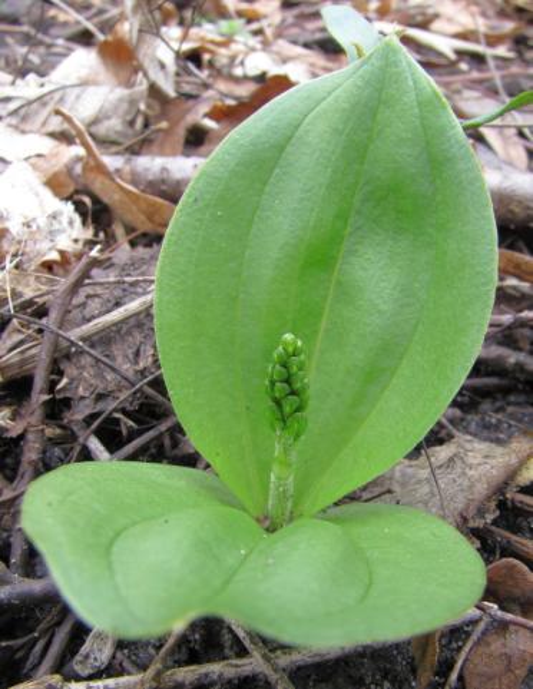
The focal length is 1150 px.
[request] Estimate how far from the lens the plant stem at (281, 487) is. Answer in cm. A rough figure will do.
[reply] 22
[request] Which has more distance from the camera: the dead brown leaf at (118, 189) or the green plant at (328, 413)?
[reply] dead brown leaf
[request] the camera and the small stick at (39, 400) more than 40 centimetres apart? (yes/no)
[reply] no
[request] Judging by depth only, is point (469, 461) nearer to the viewer than point (401, 355)? (yes/no)
[reply] no
